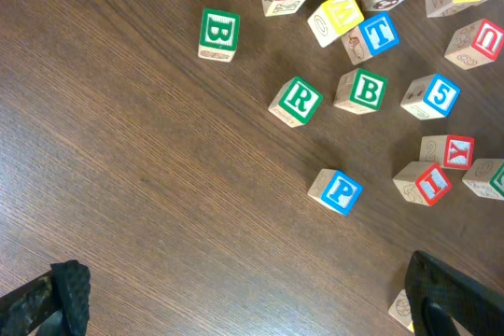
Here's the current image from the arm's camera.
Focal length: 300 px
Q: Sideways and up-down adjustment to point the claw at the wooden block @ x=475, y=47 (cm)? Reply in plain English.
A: To point right at the wooden block @ x=475, y=47, I need to shift 22.0cm to the right and 5.1cm up.
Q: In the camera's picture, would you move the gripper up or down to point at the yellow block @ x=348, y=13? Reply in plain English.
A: Seen from the hand camera, aiming at the yellow block @ x=348, y=13 calls for a shift up.
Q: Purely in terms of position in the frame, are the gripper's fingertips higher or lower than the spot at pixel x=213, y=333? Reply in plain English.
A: In the frame, the gripper's fingertips appear higher than the spot at pixel x=213, y=333.
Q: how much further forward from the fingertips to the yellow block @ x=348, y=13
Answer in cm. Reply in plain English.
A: To be level with the yellow block @ x=348, y=13, the gripper must still advance 21.9cm.
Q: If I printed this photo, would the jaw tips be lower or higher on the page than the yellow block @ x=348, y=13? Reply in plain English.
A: The jaw tips are lower in the photo.
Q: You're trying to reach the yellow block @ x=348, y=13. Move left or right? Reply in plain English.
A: The yellow block @ x=348, y=13 lies to the gripper's right.
